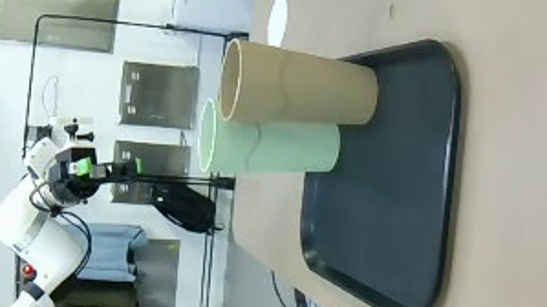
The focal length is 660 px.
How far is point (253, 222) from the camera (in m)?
1.132
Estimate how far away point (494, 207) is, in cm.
50.9
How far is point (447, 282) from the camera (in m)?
0.569
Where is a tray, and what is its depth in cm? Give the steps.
Position in the image: (377, 214)
Endpoints: (367, 304), (392, 48)
Size in the image = √((392 - 367)² + (304 - 48)²) = 257 px
Real size ≈ 26.5 cm
Depth = focal length × real size / size in the image = 660 × 26.5 / 257 = 68.1 cm
